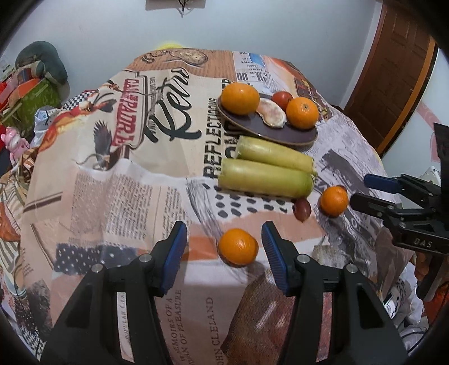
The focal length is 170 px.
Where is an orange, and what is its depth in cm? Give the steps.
Location: (239, 248)
Endpoints: (220, 238), (256, 256)
Size in the image = √((256 - 220)² + (256 - 238)²) = 40 px
Physical size ≈ 3.3 cm
Depth = focal length × physical size / size in the image = 170 × 3.3 / 40 = 14.0 cm
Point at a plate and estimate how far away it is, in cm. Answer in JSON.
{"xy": [251, 123], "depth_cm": 27.8}
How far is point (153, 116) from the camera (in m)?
0.240
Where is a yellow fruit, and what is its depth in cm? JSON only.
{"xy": [240, 99], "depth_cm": 25.4}
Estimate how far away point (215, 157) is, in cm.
22.2
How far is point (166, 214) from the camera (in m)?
0.164
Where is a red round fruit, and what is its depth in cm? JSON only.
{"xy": [281, 98], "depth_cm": 30.0}
